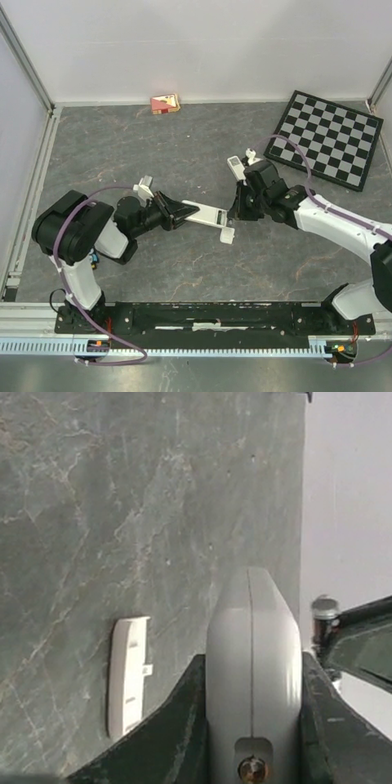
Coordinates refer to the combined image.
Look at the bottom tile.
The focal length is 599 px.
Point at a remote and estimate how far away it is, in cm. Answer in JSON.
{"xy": [254, 646], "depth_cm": 10.0}
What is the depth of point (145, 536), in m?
0.262
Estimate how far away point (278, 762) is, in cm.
9.9
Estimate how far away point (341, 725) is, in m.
0.097
